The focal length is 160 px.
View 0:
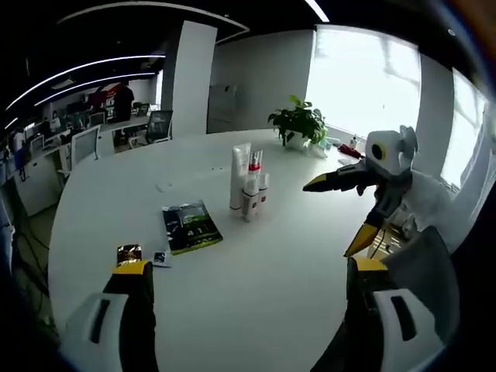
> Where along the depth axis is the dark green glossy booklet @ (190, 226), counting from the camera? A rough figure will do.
36 centimetres
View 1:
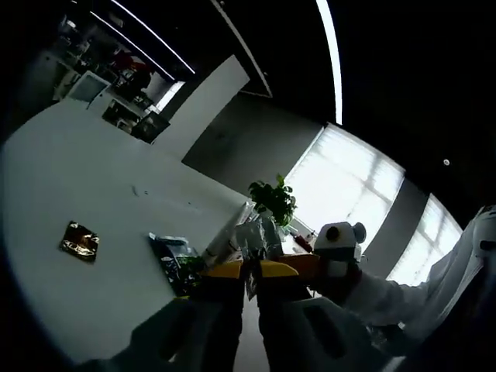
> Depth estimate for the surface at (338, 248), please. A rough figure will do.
21 centimetres
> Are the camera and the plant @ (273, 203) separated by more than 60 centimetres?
yes
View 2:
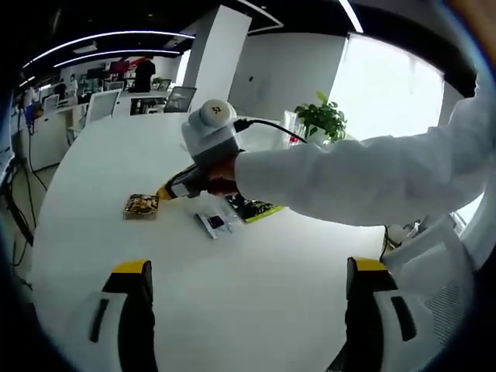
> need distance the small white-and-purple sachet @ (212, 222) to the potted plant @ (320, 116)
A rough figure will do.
98 centimetres
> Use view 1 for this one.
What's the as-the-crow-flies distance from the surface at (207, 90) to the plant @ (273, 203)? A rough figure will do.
245 centimetres
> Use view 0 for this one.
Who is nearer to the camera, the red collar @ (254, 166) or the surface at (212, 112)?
the red collar @ (254, 166)
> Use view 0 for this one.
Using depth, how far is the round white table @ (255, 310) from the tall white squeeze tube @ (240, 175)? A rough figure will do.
27 centimetres
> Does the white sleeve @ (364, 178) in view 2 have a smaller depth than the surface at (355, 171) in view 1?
yes
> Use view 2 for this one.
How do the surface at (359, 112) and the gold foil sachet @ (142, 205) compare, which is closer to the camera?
the gold foil sachet @ (142, 205)
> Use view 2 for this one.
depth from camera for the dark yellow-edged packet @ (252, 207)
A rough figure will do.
32 centimetres
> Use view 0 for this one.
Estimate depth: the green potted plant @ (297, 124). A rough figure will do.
97 centimetres
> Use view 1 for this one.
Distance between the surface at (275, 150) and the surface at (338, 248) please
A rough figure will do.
284 centimetres
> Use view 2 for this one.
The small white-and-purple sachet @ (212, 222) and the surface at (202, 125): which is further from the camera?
the small white-and-purple sachet @ (212, 222)
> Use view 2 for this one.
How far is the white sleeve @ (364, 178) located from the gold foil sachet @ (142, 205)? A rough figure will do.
33 centimetres
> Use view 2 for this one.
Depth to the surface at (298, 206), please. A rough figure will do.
18 centimetres
